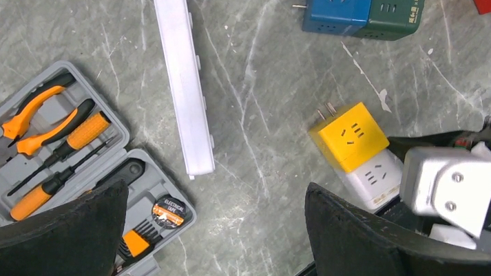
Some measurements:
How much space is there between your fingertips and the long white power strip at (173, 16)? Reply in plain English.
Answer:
The distance from the fingertips to the long white power strip at (173, 16) is 20.2 cm.
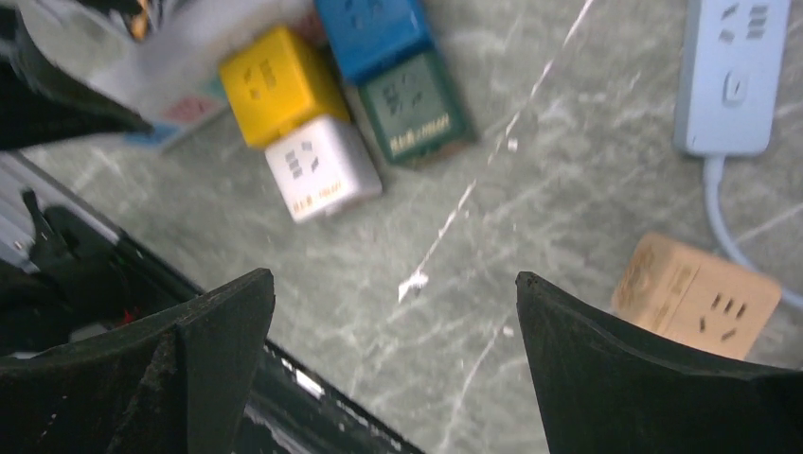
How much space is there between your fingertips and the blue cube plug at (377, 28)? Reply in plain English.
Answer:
The distance from the fingertips to the blue cube plug at (377, 28) is 16.5 cm.
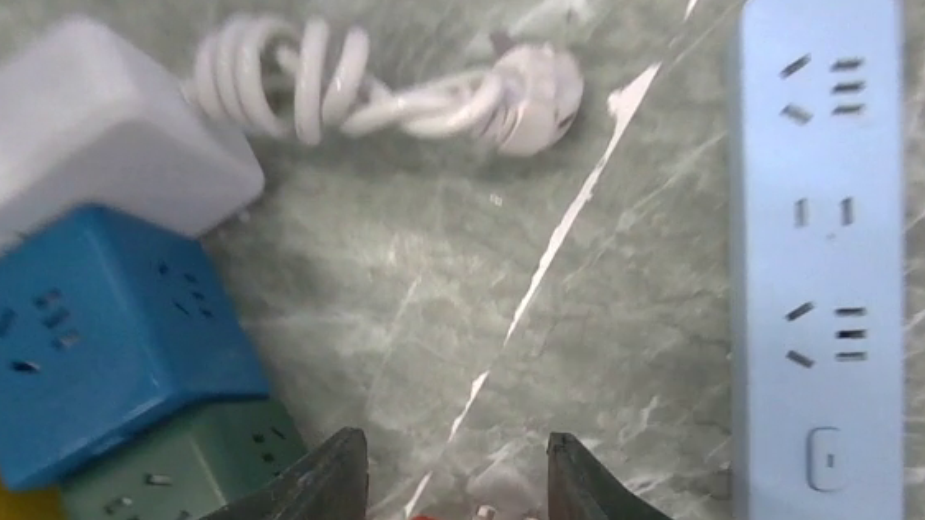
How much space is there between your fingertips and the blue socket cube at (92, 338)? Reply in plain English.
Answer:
The distance from the fingertips to the blue socket cube at (92, 338) is 10.6 cm.
